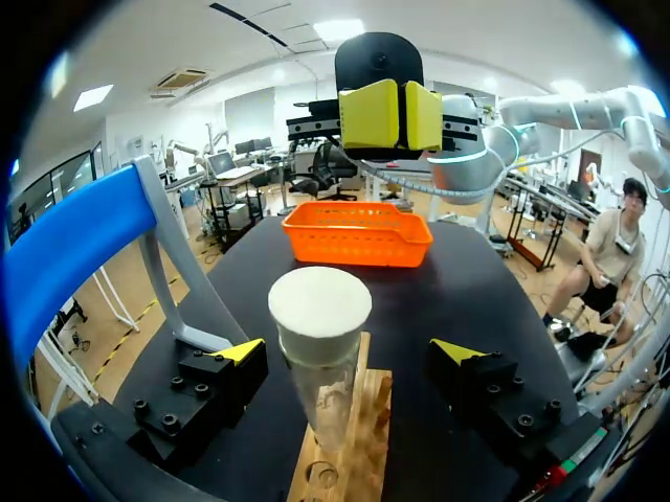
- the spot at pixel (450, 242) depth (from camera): 21.0 in
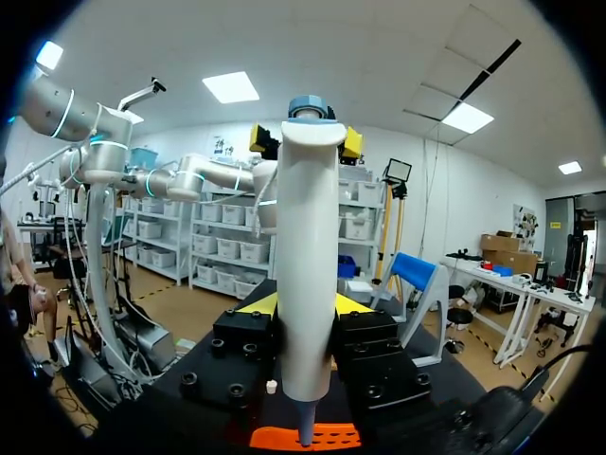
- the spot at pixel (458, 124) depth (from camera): 74.7 in
